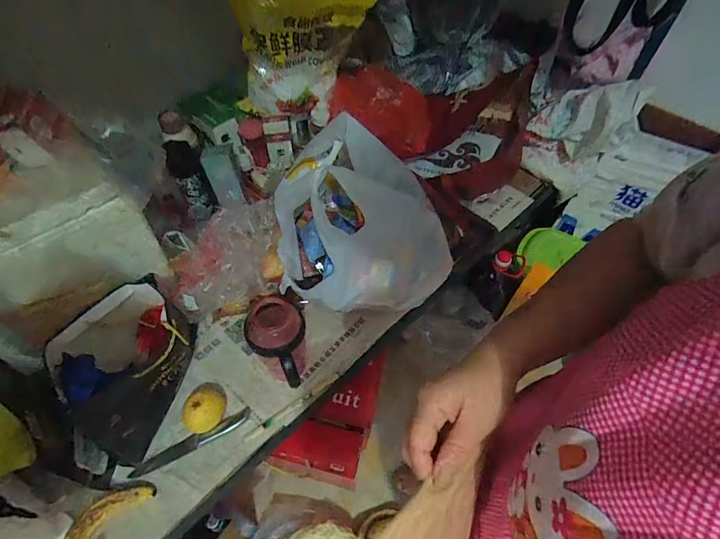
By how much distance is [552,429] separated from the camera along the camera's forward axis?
24.3 cm

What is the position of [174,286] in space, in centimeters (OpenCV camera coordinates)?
(-44.5, 4.1, 95.3)

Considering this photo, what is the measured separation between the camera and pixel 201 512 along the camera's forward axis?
28.71 inches

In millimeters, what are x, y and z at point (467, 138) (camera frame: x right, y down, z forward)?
(298, -363, 1100)

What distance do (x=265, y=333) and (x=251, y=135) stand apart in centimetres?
67.3

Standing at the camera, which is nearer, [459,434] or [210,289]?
[459,434]

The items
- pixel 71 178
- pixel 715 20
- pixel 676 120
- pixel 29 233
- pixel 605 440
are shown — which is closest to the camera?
pixel 605 440

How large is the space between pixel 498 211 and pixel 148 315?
3.167ft

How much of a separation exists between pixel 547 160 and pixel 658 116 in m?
0.29

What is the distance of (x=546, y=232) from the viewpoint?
1402mm

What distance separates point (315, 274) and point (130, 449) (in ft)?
1.72

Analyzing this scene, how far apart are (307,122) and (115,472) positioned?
3.166 feet

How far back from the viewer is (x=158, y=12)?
0.97 meters

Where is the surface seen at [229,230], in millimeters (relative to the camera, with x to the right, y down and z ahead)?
(-307, -91, 930)

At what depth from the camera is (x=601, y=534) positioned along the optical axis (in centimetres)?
18.8

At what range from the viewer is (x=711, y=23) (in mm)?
889

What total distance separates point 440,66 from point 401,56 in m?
0.31

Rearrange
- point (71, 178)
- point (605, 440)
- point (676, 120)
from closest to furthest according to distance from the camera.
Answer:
point (605, 440) → point (71, 178) → point (676, 120)

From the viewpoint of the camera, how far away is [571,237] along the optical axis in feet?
4.63

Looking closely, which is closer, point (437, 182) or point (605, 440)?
point (605, 440)

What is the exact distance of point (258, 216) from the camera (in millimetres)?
916

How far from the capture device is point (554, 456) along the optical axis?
0.747ft
